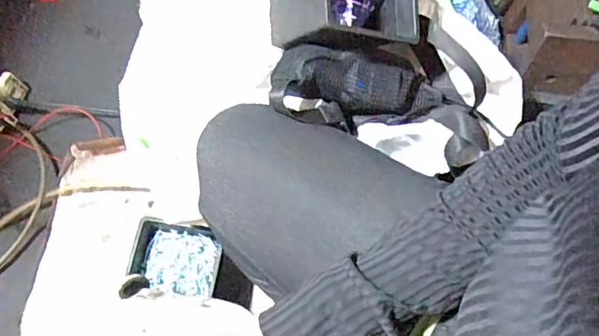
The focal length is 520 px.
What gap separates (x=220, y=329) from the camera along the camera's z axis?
60.8 cm

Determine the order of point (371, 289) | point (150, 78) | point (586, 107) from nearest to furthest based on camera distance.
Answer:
point (586, 107)
point (371, 289)
point (150, 78)

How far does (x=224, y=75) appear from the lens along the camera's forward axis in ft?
2.717

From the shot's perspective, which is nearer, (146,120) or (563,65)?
(563,65)

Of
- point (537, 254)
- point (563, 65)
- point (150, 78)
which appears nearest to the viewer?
point (537, 254)

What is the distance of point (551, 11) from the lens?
877mm

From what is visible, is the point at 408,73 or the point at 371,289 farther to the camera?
the point at 408,73

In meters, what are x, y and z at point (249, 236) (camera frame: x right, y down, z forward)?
(-0.051, 0.070, 0.532)

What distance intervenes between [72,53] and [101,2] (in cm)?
13.5

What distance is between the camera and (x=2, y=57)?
48.04 inches

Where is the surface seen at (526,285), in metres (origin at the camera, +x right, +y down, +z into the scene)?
(0.106, 0.055, 0.245)

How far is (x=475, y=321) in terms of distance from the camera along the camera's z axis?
0.266m

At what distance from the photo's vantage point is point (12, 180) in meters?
0.951

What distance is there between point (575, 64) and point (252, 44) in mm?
452

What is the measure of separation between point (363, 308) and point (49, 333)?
2.145 feet

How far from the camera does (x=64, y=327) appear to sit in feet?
2.756

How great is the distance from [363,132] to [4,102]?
0.726 m

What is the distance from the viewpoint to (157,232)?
80.8 cm

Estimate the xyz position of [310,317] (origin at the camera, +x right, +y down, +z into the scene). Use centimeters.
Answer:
(0.8, 11.1, 38.6)

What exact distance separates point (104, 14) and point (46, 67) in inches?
7.71

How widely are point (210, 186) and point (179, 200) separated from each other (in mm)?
406

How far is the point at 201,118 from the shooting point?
2.869 ft

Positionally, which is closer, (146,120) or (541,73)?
(541,73)
